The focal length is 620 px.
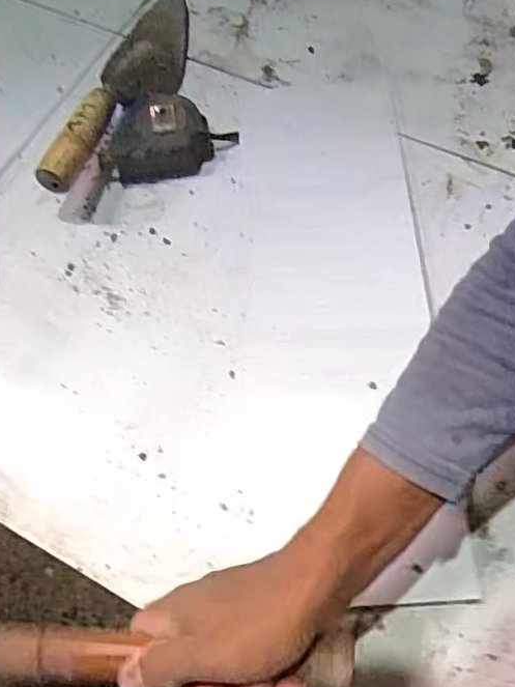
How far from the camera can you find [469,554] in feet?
1.560

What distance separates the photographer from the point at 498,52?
0.668m

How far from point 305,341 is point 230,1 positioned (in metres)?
0.455

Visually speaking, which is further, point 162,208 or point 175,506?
point 162,208

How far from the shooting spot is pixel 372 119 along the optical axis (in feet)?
2.088

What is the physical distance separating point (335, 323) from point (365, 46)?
349 mm

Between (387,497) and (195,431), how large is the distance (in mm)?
217

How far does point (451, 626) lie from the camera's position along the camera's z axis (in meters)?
0.466

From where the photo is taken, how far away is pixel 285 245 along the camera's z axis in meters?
0.590

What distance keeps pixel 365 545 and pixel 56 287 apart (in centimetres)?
38.5

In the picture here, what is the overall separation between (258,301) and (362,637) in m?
0.282

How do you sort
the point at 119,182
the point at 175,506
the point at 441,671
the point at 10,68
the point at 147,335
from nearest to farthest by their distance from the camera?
the point at 441,671
the point at 175,506
the point at 147,335
the point at 119,182
the point at 10,68

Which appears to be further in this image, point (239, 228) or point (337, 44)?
point (337, 44)

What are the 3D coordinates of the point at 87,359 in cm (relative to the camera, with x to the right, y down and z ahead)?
(-15.4, 1.3, 57.0)

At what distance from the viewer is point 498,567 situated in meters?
0.475

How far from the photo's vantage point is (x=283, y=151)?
0.621 m

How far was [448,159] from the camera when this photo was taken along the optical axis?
61.7cm

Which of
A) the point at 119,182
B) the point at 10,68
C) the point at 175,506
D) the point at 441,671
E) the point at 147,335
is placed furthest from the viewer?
the point at 10,68

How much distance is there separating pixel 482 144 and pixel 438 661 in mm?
472

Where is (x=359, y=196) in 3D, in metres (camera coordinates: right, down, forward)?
(0.100, -0.144, 0.600)

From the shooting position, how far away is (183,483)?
51.9 centimetres

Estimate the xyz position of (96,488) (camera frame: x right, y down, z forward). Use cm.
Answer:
(-13.0, 11.7, 52.0)
